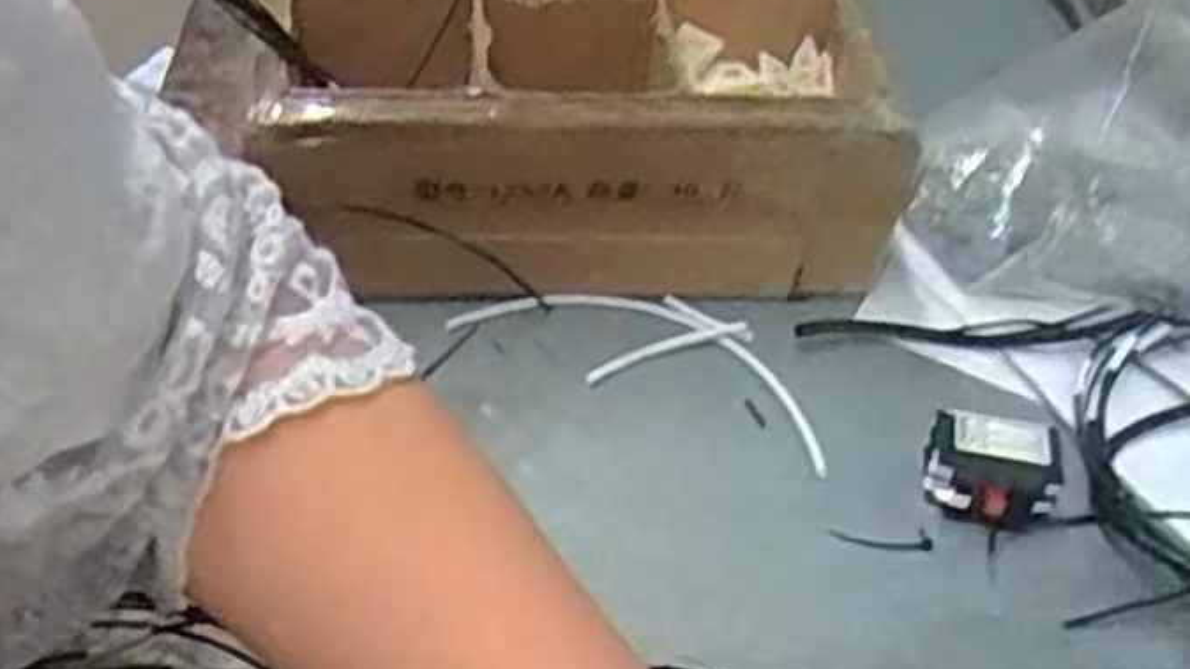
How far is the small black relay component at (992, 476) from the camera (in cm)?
50.6
